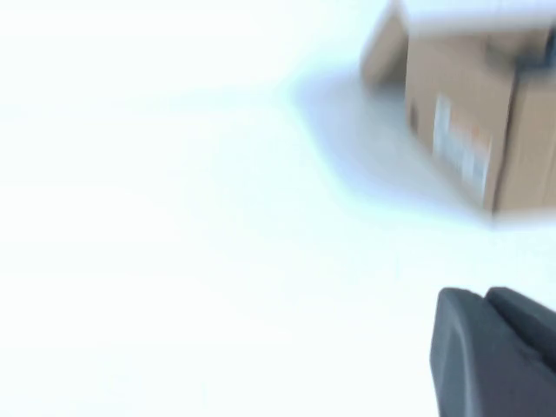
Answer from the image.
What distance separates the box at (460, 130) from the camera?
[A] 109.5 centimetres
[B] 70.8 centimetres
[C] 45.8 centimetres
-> [C]
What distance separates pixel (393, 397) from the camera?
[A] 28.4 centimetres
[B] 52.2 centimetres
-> [A]
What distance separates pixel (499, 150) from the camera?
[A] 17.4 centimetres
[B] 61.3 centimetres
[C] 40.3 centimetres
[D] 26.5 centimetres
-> [C]
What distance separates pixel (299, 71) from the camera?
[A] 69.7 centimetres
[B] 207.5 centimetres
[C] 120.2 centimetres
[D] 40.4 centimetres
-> [A]
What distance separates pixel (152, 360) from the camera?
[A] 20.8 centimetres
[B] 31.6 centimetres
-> [B]
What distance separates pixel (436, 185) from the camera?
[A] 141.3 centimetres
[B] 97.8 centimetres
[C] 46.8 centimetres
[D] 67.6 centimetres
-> [C]
